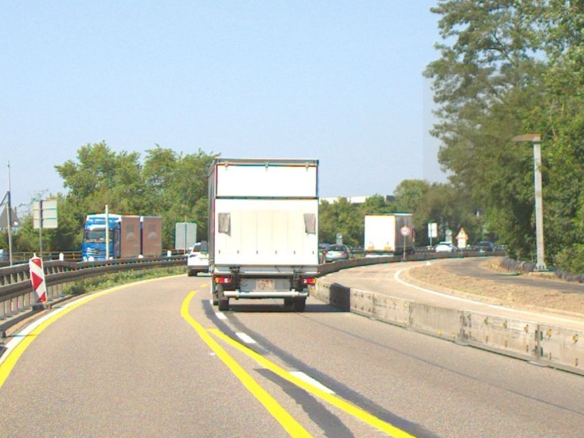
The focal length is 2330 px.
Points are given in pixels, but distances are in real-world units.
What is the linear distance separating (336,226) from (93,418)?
3034 centimetres

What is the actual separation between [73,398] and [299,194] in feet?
90.3

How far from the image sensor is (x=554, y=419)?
68.9ft

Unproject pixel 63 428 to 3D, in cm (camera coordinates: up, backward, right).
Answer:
(-174, -1944, -191)

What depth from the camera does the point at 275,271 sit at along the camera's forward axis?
50.4 metres

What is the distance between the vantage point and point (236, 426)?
19692 millimetres

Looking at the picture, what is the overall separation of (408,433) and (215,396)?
468 cm

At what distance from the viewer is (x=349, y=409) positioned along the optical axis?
71.8 ft

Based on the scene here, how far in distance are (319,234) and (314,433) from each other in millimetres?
31198

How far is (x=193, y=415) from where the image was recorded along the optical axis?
68.9ft

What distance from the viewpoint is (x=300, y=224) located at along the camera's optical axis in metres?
50.4

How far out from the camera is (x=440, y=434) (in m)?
19.1

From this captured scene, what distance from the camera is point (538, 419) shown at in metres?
20.8

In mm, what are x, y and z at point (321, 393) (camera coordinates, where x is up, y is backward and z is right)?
(-1806, -24273, 308)

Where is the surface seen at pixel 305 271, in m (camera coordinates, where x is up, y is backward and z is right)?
(-1.14, -50.44, 0.29)

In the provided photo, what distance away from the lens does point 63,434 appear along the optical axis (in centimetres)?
1860
